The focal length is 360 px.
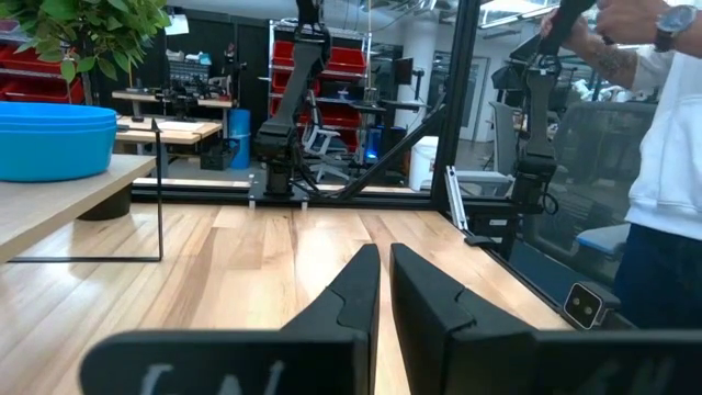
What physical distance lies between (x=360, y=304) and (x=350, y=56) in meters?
5.131

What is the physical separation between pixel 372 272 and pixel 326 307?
1.9cm

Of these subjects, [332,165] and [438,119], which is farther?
[332,165]

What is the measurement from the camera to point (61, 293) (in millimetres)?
405

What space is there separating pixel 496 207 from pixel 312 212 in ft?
1.465

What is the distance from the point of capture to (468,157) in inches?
185.14

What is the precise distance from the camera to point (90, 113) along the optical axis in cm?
38.8

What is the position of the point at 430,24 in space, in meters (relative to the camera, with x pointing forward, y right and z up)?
(4.571, 0.991, 2.284)

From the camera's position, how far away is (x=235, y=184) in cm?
83.7

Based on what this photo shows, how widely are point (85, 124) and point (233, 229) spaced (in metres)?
0.331

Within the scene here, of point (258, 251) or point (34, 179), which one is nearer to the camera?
point (34, 179)

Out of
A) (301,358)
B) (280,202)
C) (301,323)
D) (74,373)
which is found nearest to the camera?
(301,358)

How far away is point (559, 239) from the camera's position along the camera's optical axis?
147.7 centimetres

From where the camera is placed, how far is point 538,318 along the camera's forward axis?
1.485 ft

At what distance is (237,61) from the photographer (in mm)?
4598

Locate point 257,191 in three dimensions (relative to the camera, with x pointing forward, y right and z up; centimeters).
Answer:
(76.7, -20.9, 2.1)

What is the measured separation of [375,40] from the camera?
15.674ft
